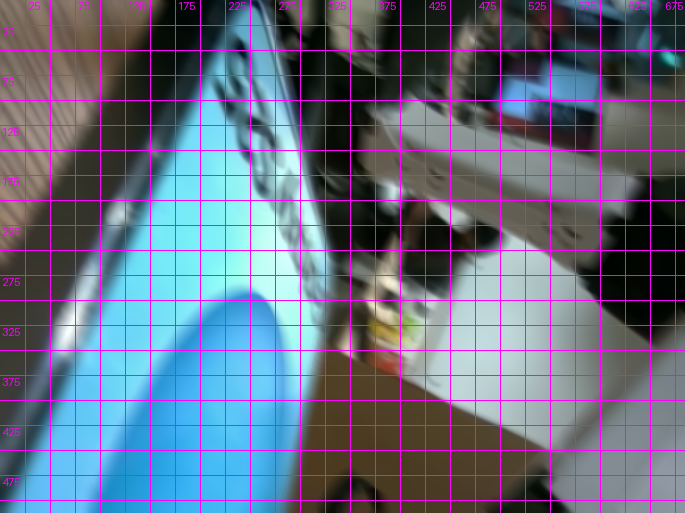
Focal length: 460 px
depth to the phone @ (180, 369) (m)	0.04
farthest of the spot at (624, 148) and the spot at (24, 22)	spot at (624, 148)
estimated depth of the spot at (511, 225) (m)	0.36
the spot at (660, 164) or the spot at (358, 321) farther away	spot at (660, 164)
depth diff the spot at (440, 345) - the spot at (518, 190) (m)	2.42
